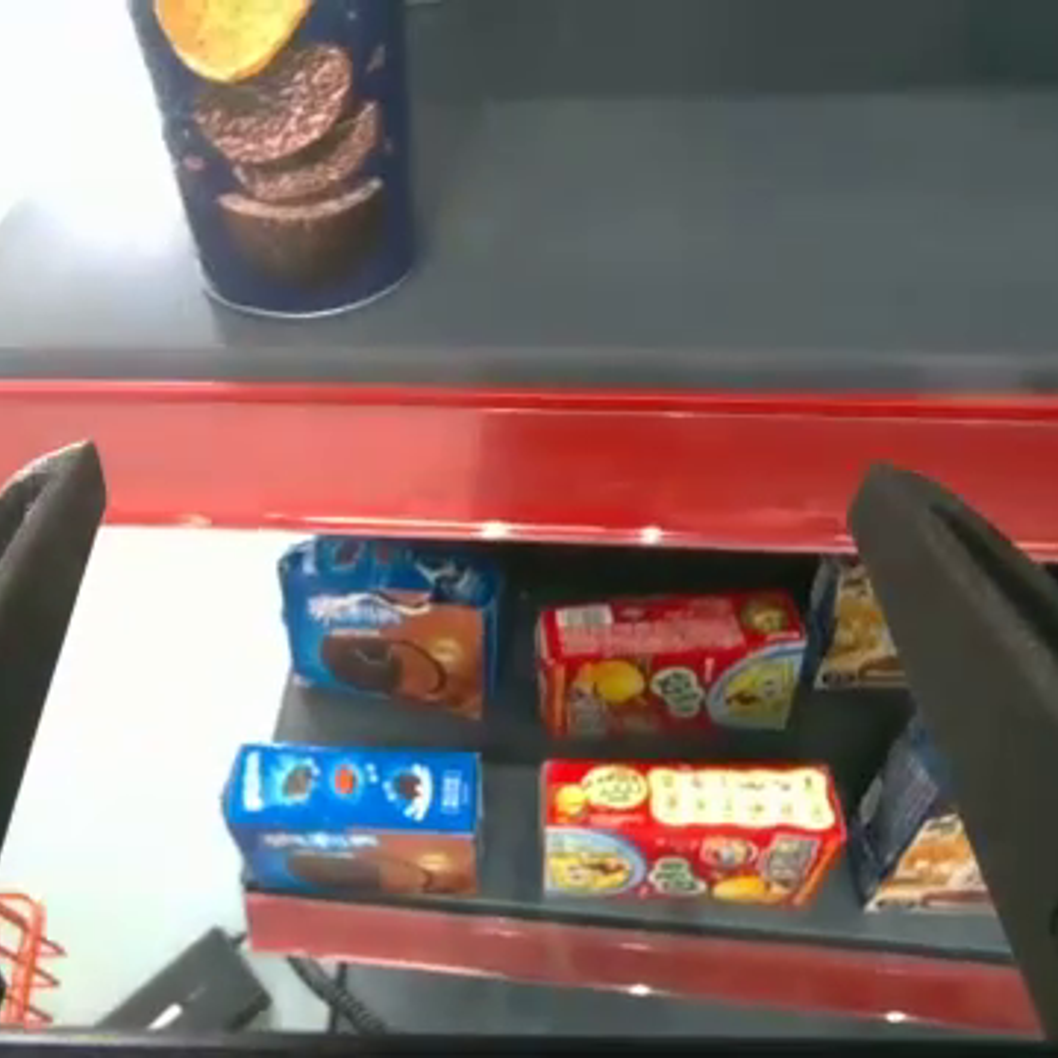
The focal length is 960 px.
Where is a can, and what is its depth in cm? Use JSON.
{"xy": [277, 72], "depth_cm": 20.8}
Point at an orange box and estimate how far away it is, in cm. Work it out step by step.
Pixel: (715, 833)
Endpoints: (544, 830), (840, 835)
Apparent size = √((840 − 544)² + (835 − 830)²) = 296 px
Physical size ≈ 13.9 cm
Depth = focal length × physical size ÷ apparent size = 960 × 13.9 ÷ 296 = 45.1 cm
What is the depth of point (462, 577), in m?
0.535
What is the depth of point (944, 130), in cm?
29.2
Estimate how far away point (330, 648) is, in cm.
57.8
